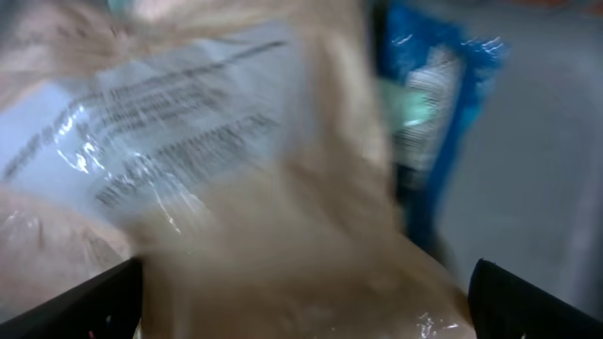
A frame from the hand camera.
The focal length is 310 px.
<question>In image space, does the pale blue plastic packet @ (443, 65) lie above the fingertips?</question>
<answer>Yes.</answer>
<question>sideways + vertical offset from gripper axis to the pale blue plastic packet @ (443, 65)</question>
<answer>The gripper should go 6.0 centimeters to the right and 5.6 centimeters up.</answer>
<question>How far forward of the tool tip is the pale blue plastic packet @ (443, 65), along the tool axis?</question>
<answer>Around 6.5 centimeters forward.</answer>
